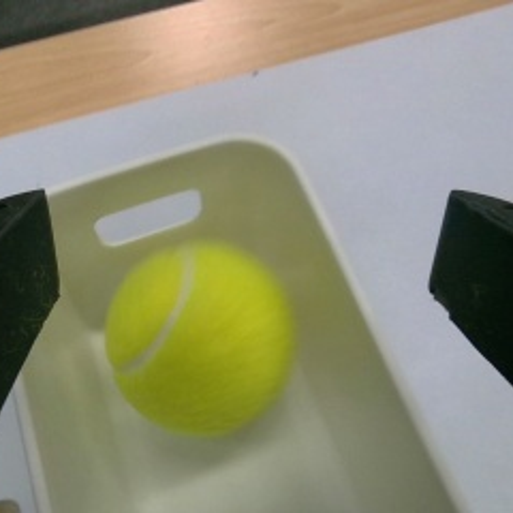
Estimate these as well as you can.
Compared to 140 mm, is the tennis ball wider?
no
